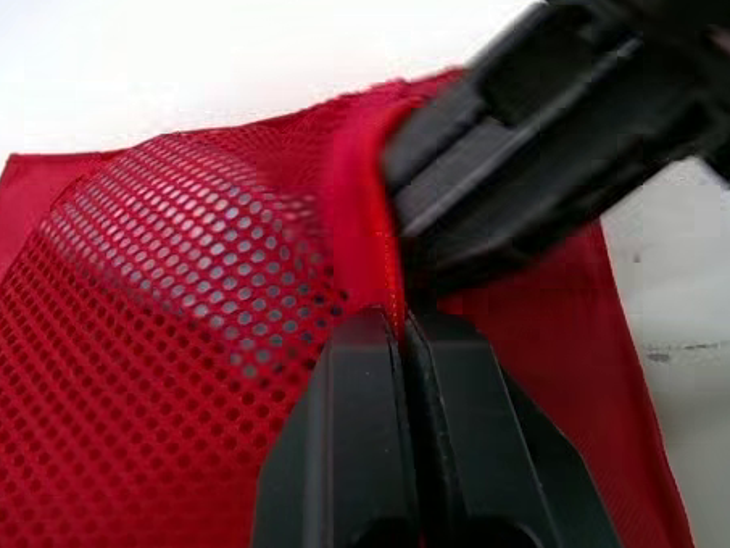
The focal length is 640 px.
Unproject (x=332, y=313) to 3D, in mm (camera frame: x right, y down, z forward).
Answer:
(-6, 7, 115)

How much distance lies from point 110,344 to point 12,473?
0.030 meters

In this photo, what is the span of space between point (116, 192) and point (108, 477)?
0.247 feet

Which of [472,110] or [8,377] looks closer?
[472,110]

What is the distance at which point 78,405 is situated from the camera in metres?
0.122

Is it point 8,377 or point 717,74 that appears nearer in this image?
point 717,74

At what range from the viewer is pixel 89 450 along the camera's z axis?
114 mm

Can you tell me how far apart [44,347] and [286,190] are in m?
0.062

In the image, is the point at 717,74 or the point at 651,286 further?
the point at 651,286

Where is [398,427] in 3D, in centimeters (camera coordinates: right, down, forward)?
(0.3, 1.6, 6.5)

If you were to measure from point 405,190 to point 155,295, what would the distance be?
5.9 centimetres

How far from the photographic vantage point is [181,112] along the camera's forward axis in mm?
232

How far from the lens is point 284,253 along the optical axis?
0.405 ft

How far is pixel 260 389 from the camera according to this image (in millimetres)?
112

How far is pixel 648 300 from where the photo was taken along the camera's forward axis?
0.463 feet

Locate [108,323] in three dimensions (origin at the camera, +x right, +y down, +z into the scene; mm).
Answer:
(-55, 11, 134)

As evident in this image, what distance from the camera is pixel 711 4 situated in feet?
0.258

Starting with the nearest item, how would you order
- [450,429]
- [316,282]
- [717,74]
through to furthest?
[450,429], [717,74], [316,282]

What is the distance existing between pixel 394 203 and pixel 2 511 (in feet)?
0.288

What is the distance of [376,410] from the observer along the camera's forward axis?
67mm

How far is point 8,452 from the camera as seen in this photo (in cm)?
12.0

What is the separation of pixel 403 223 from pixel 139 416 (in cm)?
6.1

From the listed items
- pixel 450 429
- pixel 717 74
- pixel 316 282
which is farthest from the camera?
pixel 316 282
